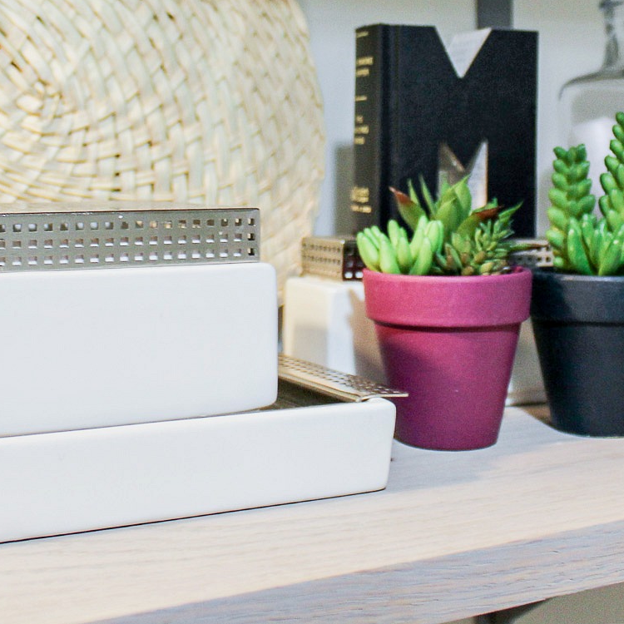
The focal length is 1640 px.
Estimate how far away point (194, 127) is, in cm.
87.1
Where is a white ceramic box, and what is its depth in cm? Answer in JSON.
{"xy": [72, 344], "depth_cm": 62.7}
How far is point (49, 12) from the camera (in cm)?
83.6
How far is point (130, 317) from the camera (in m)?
0.636
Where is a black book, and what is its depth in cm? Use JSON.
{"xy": [443, 119], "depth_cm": 85.3}
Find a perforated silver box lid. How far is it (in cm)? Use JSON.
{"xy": [70, 237], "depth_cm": 63.5}
